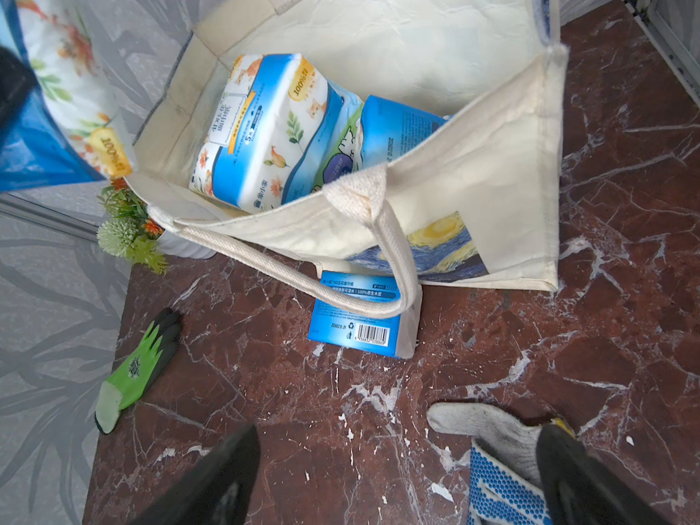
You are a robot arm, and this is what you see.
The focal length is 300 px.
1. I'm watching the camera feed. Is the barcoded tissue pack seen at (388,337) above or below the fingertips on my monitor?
Above.
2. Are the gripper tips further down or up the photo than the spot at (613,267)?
Down.
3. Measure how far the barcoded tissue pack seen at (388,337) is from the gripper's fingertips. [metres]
0.264 metres.
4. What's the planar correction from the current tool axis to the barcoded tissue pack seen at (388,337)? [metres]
0.010 metres left, then 0.144 metres down.
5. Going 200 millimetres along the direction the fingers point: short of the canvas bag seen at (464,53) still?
Yes.
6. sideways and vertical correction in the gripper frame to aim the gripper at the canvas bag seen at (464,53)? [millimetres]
64 millimetres right, then 126 millimetres up.
